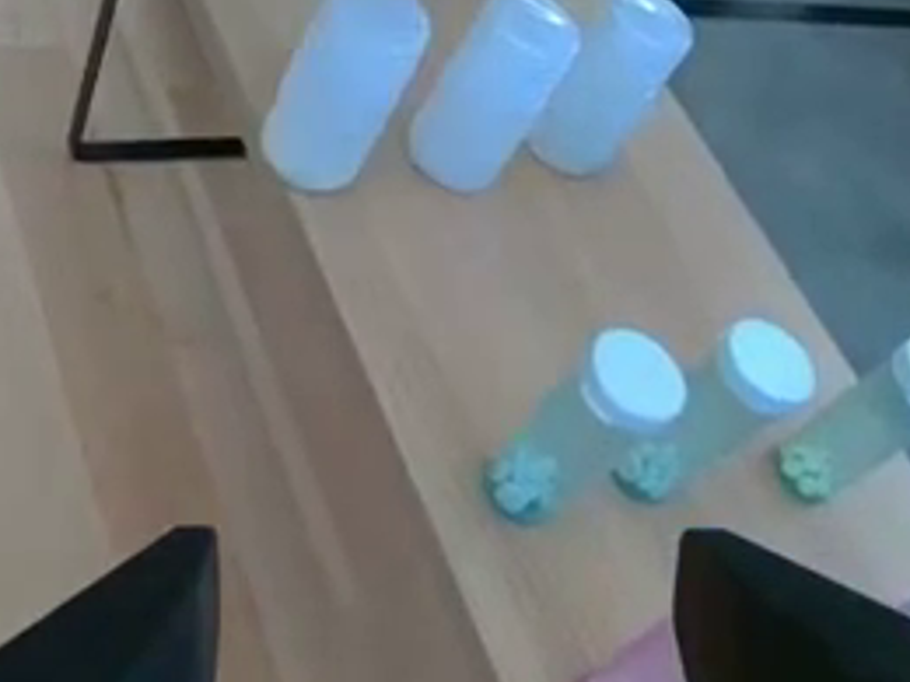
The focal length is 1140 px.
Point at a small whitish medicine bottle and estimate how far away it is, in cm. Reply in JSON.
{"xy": [617, 400], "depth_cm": 27.0}
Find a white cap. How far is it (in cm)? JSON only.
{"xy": [764, 361], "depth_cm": 29.7}
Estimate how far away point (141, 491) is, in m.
0.448
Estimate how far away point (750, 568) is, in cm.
9.5
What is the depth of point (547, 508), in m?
0.313
